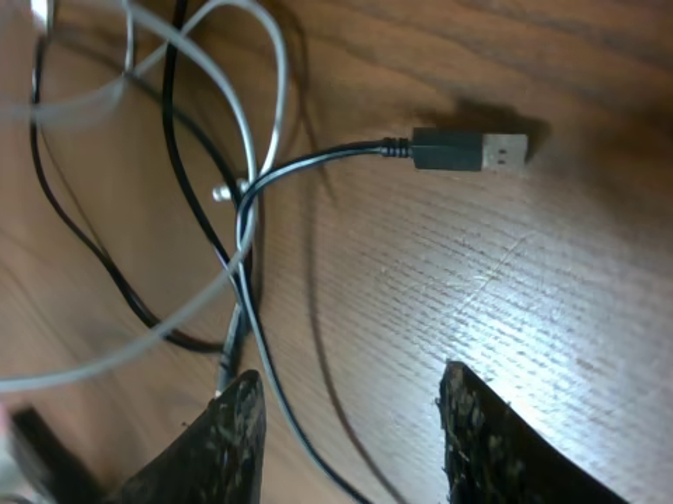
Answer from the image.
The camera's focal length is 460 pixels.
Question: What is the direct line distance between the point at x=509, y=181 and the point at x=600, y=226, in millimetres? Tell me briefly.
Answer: approx 29 millimeters

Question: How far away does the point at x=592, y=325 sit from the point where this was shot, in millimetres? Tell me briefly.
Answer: 136 millimeters or so.

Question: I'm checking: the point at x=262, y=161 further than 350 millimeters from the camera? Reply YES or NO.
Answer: NO

